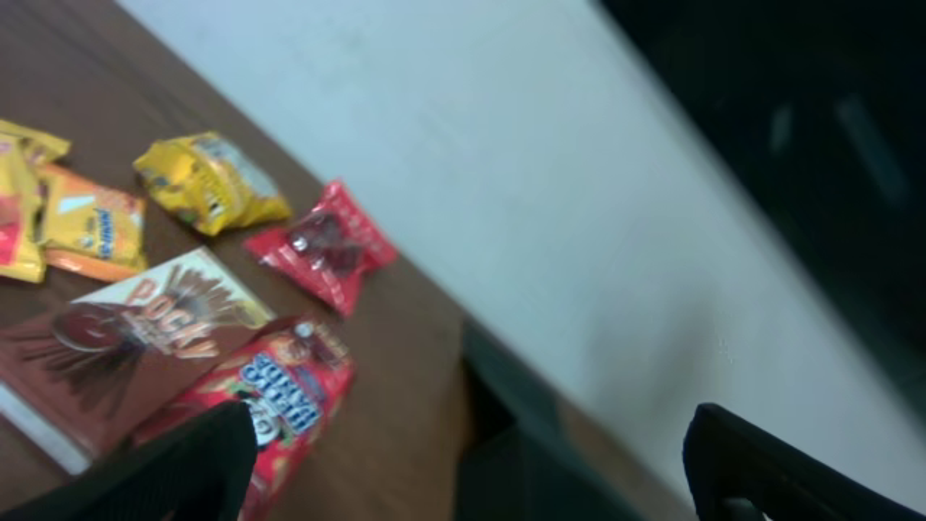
Question for the scene: gripper goes 7 cm ahead in its facing direction — is the brown Pocky box located at <107, 355> still beyond it?

Yes.

With respect to the gripper, is the yellow cracker packet located at <210, 187> located on the left or on the right?

The yellow cracker packet located at <210, 187> is positioned to the gripper's left.

How far does the brown Pocky box located at <107, 355> sit to either side of the jaws? [centimeters]

To be in line with the brown Pocky box located at <107, 355>, the fingertips should slide 18.9 cm to the left.

Is the yellow cracker packet located at <210, 187> still farther away than 10 cm along the line the tool tip is pointing?

Yes.

